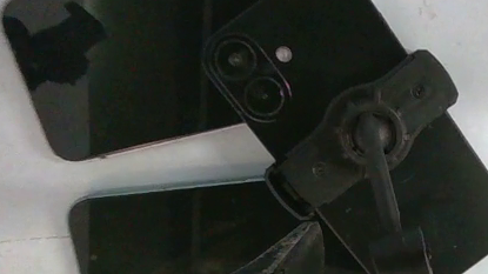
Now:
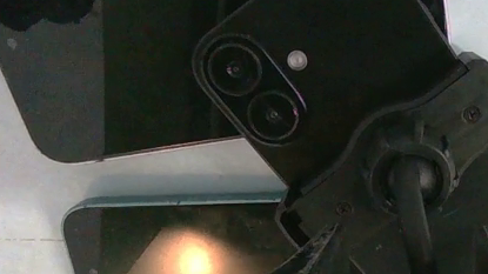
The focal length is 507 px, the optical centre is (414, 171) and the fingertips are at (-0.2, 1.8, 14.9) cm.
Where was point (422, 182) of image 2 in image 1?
[381, 136]
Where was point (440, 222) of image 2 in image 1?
[400, 186]
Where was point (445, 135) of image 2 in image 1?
[398, 106]
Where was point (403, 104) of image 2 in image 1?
[366, 84]
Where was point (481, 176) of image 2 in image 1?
[429, 146]
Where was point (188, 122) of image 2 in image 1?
[178, 119]
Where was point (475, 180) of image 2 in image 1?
[424, 149]
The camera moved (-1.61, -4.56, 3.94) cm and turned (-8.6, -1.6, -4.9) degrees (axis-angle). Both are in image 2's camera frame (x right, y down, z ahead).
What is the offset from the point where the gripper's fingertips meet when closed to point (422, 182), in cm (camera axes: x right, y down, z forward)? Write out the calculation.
Match in image 1: (381, 136)
Lens distortion: small
Corrected for the turn = (381, 136) rotated by (8.6, 1.6, 4.9) degrees = (401, 56)
Disparity in y = 56 - 182 = -126 px
Pixels from centre = 56 - 171 = -115 px
Depth = (focal length × move down - pixels from centre × move ahead) / disparity = (507 × (-4.56) - (-115) × 3.94) / (-126) = (-2311.92 - (-453.1)) / (-126) = -1858.82 / (-126) = 14.8 cm
Right of the camera = (x - centre x) × depth / focal length = (422 - 414) × 14.8 / 507 = 0.2 cm
Down from the camera = (y - centre y) × depth / focal length = (182 - 171) × 14.8 / 507 = 0.3 cm
From the fingertips = (right, down, depth) - fingertips = (0.2, 0.3, 14.8) - (-0.2, 1.8, 14.9) = (0.4, -1.5, -0.1) cm
Between the fingers? maybe
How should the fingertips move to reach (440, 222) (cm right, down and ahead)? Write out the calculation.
Match in image 1: (400, 186)
Lens distortion: small
Corrected for the turn = (400, 186) rotated by (8.6, 1.6, 4.9) degrees = (416, 109)
Disparity in y = 109 - 222 = -113 px
Pixels from centre = 109 - 171 = -62 px
Depth = (focal length × move down - pixels from centre × move ahead) / disparity = (507 × (-4.56) - (-62) × 3.94) / (-113) = (-2311.92 - (-244.28)) / (-113) = -2067.64 / (-113) = 18.3 cm
Right of the camera = (x - centre x) × depth / focal length = (440 - 414) × 18.3 / 507 = 0.9 cm
Down from the camera = (y - centre y) × depth / focal length = (222 - 171) × 18.3 / 507 = 1.8 cm
From the fingertips = (right, down, depth) - fingertips = (0.9, 1.8, 18.3) - (-0.2, 1.8, 14.9) = (1.1, 0.0, 3.4) cm
Between the fingers? no
